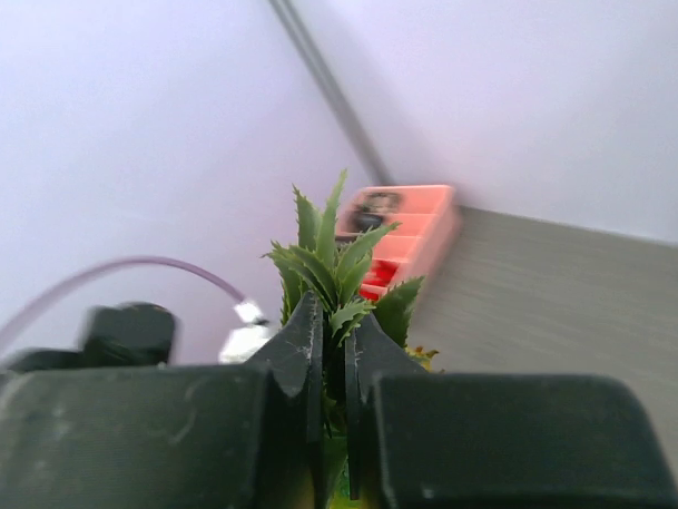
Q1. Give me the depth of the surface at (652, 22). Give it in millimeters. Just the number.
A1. 427

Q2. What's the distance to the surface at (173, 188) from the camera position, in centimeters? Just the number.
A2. 74.4

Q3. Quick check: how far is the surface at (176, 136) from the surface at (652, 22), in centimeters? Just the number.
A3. 66.1

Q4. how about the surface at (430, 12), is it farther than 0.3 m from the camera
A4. Yes.

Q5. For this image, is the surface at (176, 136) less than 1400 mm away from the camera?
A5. Yes.

